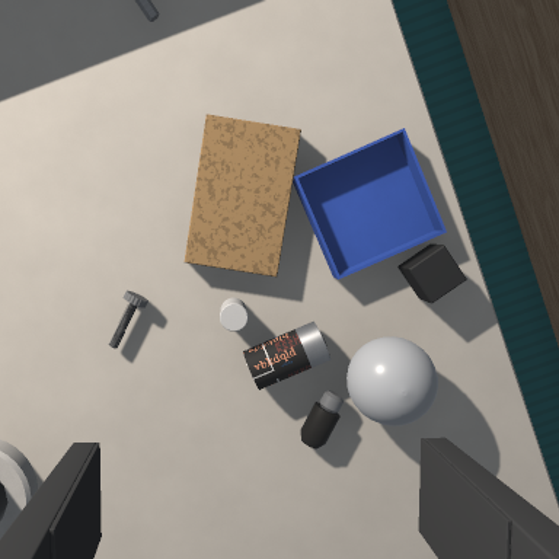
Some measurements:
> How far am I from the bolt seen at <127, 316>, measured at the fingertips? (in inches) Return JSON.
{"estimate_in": 13.0}
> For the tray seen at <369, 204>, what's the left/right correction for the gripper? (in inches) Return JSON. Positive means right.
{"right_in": 4.5}
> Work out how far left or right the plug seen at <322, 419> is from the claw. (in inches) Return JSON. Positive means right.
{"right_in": 3.0}
